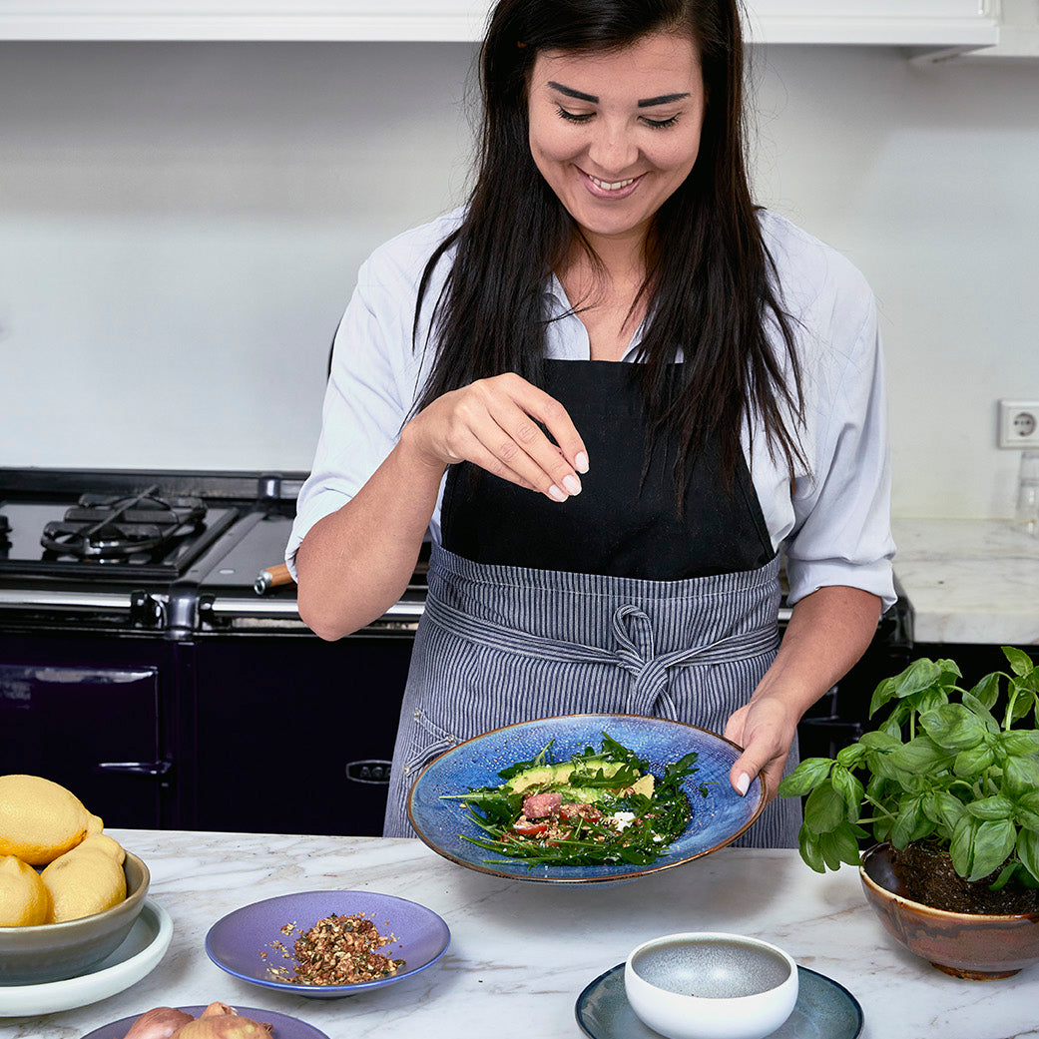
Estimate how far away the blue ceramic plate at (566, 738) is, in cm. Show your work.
Endpoints: (406, 801), (764, 799)
Physical size ≈ 29.3 cm
Size in pixels = √((764 − 406)² + (801 − 799)²) = 358 px
Focal length ≈ 1310 px
Distance from the camera = focal length × physical size ÷ size in pixels = 1310 × 29.3 ÷ 358 = 107.2 cm
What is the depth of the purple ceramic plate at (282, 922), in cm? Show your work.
Endpoints: (205, 943), (449, 943)
Physical size ≈ 17.0 cm
Size in pixels = 449 − 205 = 244 px
Distance from the camera = focal length × physical size ÷ size in pixels = 1310 × 17.0 ÷ 244 = 91.3 cm
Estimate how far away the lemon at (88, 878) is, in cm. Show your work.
Endpoints: (41, 877), (125, 854)
Physical size ≈ 5.6 cm
Size in pixels = √((125 − 41)² + (877 − 854)²) = 87 px
Distance from the camera = focal length × physical size ÷ size in pixels = 1310 × 5.6 ÷ 87 = 84.3 cm
